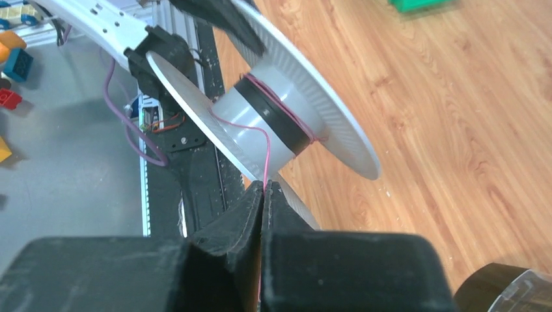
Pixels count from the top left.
1. Estimate the distance between the camera and the point at (416,104). [centimetres]
47.8 centimeters
2. depth from camera for the point at (295,26)
[centimetres]
57.6 centimeters
3. How far into the scene is the point at (495,262), counting from the camera? [centimetres]
36.4 centimeters
4. How far apart are the point at (360,220) and the point at (358,165) in real space, point to point? [centimetres]
21.6 centimeters
5. Does the point at (358,165) appear closer to the camera than the point at (495,21) in this picture? Answer yes or no.
Yes
6. How far would I have to move to get from the point at (112,140) to the point at (495,262) in a straight line? [centimetres]
62.0 centimeters
7. In terms of distance to the camera, which is greater: the point at (360,220) or the point at (112,140)?
The point at (112,140)
